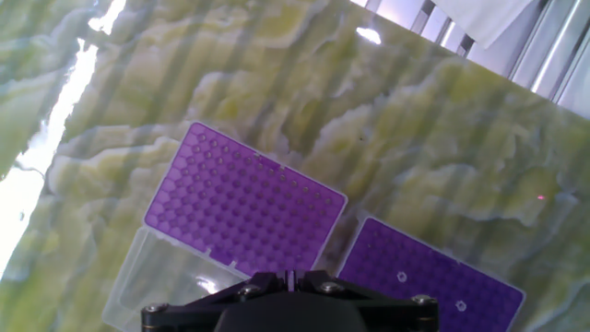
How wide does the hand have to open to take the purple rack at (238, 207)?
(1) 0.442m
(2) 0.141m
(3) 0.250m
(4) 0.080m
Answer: 4
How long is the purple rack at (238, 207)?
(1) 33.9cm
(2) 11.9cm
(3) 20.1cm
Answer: 2
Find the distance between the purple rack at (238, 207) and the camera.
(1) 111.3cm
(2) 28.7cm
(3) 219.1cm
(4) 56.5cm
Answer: 2
